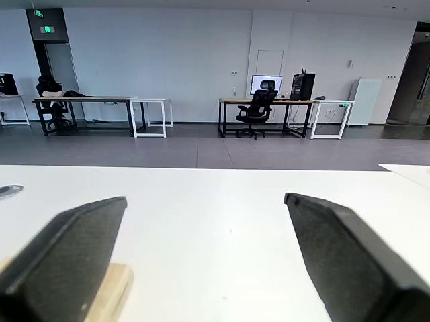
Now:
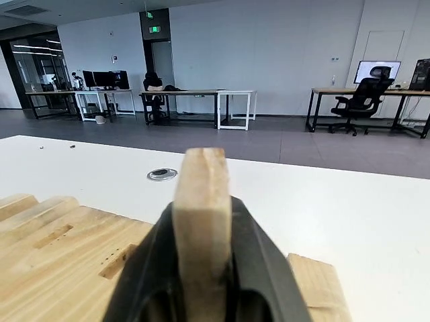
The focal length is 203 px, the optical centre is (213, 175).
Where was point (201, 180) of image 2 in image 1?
out of view
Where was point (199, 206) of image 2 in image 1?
out of view
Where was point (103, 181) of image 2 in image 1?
out of view
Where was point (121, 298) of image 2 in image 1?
on the gripper
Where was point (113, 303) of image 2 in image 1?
on the gripper
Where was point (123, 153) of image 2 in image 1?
out of view
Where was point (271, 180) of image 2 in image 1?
[135, 186]
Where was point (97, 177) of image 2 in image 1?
out of view
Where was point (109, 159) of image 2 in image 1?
out of view
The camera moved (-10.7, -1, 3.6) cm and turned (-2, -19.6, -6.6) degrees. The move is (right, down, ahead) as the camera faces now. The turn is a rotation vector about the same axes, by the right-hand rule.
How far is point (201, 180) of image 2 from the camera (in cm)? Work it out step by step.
In image 1: out of view, so can't triangulate
Depth by eye ≈ 6.8 cm
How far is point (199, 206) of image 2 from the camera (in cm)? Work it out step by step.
In image 1: out of view, so can't triangulate
Depth by eye ≈ 6.0 cm
